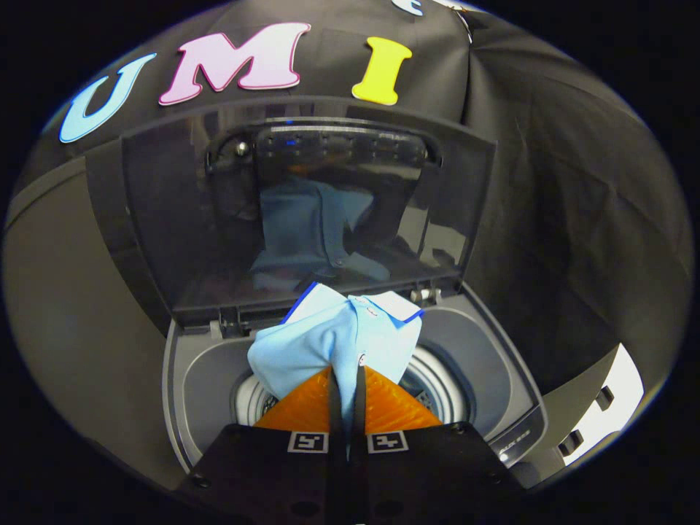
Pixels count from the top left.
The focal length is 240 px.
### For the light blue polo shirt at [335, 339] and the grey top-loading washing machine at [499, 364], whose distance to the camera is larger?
grey top-loading washing machine

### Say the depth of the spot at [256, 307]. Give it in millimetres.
227

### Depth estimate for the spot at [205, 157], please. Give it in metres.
0.143

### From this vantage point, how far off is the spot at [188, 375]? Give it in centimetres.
15.7

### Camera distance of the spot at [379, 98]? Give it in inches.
20.4

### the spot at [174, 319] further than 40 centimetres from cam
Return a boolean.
false

